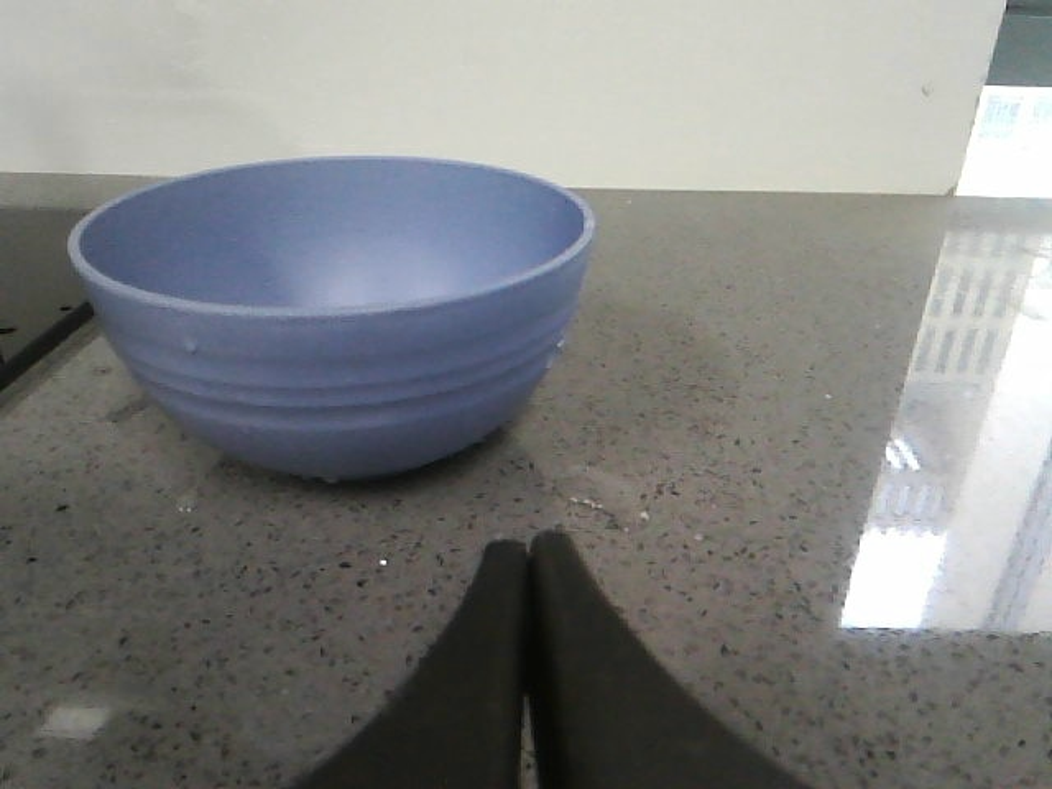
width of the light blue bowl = 12 cm
